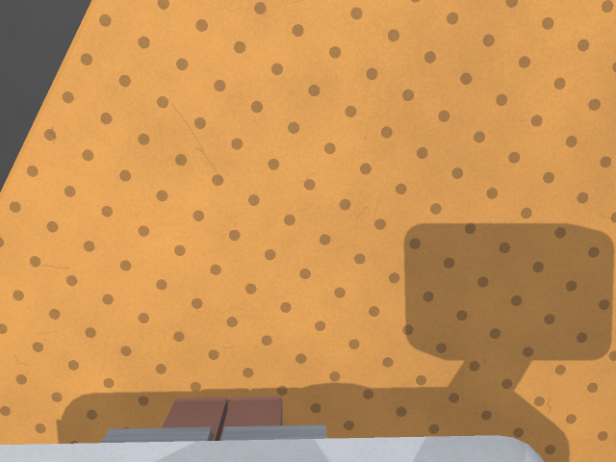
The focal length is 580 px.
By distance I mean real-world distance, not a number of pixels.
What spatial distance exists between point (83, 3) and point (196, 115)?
0.879m

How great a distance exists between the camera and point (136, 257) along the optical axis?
16.8 cm

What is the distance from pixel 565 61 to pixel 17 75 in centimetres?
95.9

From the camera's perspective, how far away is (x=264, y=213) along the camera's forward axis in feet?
0.545

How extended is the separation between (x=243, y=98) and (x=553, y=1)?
8.8 centimetres

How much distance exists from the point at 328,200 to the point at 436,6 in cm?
6.0

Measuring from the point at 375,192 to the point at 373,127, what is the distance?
0.059ft

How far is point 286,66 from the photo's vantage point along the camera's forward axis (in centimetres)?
15.9

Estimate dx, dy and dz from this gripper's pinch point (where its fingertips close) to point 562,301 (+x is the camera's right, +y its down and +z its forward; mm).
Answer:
(96, -31, 10)

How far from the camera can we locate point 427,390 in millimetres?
176

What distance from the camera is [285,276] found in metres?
0.169

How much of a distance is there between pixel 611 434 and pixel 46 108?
0.192 meters

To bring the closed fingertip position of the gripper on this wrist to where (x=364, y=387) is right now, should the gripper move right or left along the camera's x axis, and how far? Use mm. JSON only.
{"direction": "right", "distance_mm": 38}

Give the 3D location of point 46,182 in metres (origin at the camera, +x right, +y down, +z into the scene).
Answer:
(-0.074, -0.014, 0.164)

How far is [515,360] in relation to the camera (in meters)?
0.174

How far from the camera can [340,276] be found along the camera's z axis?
0.556ft

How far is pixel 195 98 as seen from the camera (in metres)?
0.161

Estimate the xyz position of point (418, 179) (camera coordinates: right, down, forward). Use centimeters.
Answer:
(3.1, -1.5, 16.5)

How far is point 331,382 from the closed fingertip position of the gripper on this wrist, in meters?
0.032

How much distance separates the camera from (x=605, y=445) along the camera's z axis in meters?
0.179

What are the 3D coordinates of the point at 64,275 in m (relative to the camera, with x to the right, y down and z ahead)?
(-0.070, 0.013, 0.169)
